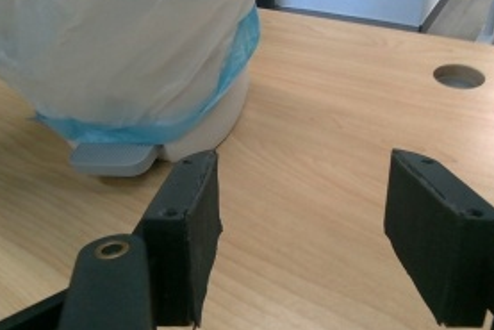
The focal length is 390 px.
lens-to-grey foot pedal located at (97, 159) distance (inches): 11.7
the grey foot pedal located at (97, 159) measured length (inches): 2.6
